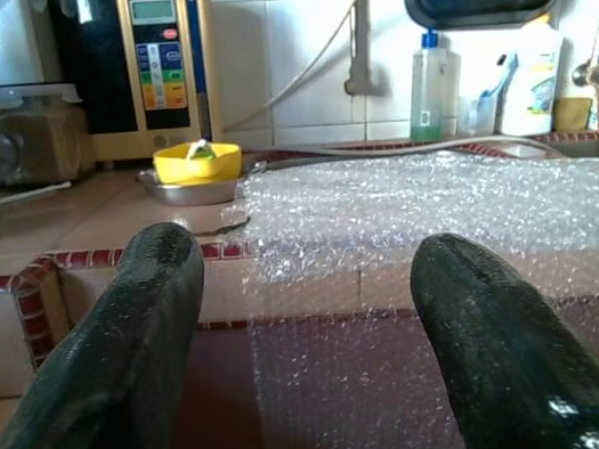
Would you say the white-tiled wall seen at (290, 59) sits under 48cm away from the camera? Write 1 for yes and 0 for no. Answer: 0
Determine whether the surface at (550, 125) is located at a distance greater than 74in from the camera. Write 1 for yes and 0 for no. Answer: 0
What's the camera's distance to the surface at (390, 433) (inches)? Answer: I'd say 20.3in.
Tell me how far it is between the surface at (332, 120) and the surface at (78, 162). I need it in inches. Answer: The distance is about 19.5in.
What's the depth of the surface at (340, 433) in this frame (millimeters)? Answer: The camera is 517mm from the surface at (340, 433).
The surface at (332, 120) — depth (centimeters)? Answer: About 94.2cm from the camera.
